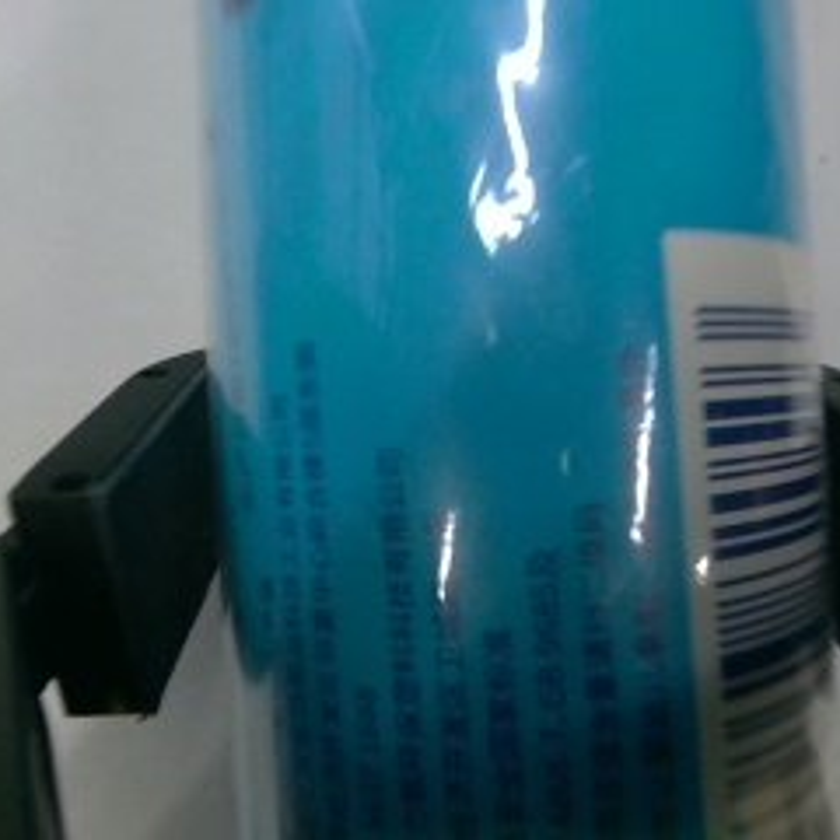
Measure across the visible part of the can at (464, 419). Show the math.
Real size: about 5.8 cm
Edges: (220, 425), (818, 411)
Apparent size = sqrt((818 - 220)^2 + (425 - 411)^2) = 598 px
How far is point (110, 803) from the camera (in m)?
0.106
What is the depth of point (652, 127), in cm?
6.3
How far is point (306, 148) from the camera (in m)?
0.067
